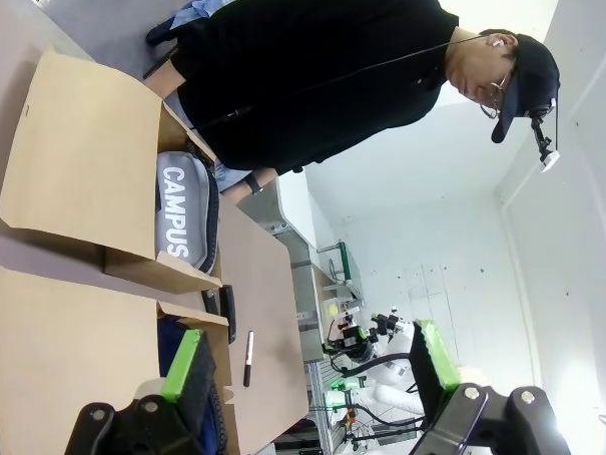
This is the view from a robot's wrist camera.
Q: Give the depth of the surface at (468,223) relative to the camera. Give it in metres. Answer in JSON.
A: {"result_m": 3.52}
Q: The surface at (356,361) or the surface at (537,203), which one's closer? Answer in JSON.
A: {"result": "surface at (356,361)"}
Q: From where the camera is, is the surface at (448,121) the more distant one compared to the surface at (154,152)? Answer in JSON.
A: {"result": true}
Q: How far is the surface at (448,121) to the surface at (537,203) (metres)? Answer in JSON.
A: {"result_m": 1.16}
